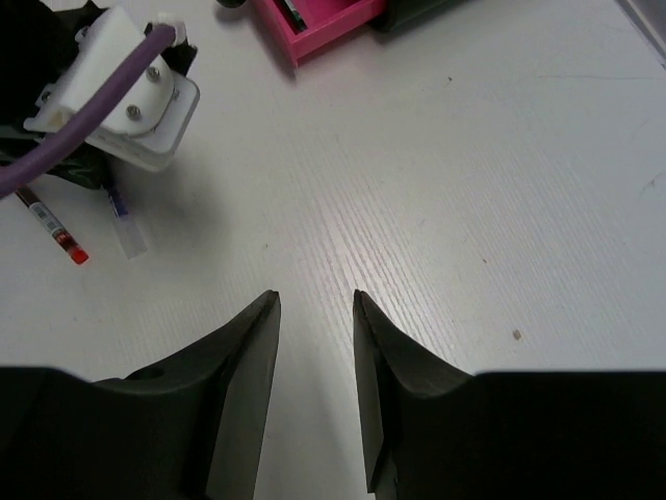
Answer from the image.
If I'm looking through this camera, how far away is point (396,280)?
approx. 29.0 cm
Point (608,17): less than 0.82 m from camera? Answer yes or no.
yes
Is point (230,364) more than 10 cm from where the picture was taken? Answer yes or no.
no
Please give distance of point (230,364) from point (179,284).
approx. 22.6 cm
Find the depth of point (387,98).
approx. 32.7 cm
